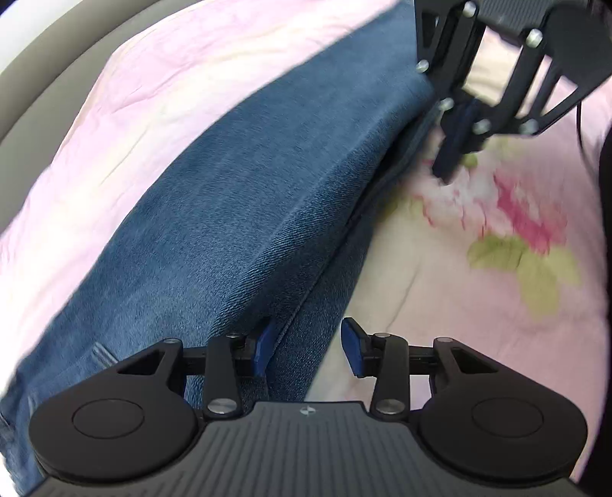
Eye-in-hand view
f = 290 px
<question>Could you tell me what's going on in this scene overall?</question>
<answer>A black gripper with blue-tipped fingers is held over a piece of blue denim lying on pale pink and cream fabric with a floral print. Part of another black mechanical gripper or similar device reaches in from the upper right. A grey padded-looking edge shows in the upper left.</answer>
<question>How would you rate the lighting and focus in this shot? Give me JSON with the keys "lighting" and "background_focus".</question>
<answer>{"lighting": "bright", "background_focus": "soft"}</answer>
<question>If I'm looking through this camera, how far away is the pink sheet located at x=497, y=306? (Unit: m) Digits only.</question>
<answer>0.137</answer>
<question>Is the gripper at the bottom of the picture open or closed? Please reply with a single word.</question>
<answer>Open</answer>
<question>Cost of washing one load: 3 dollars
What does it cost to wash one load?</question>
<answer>Washing one load costs 3 dollars.</answer>
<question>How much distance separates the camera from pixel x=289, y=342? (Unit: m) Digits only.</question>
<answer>0.153</answer>
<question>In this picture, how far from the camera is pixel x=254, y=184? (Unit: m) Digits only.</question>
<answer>0.231</answer>
